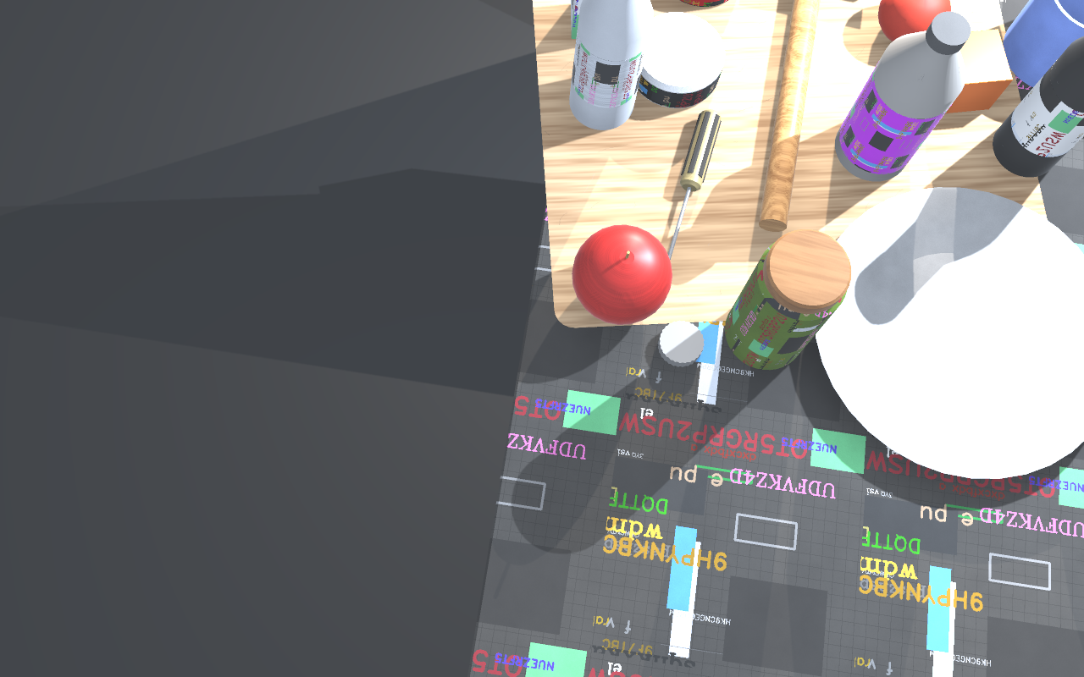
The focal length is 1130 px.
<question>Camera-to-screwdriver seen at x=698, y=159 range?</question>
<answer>100.4 centimeters</answer>
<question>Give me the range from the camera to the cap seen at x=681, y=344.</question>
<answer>95.8 centimeters</answer>
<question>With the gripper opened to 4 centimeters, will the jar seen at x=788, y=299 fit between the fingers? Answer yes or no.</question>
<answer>No</answer>
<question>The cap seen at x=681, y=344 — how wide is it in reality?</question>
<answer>3.8 centimeters</answer>
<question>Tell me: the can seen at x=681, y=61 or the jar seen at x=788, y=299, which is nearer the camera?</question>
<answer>The jar</answer>
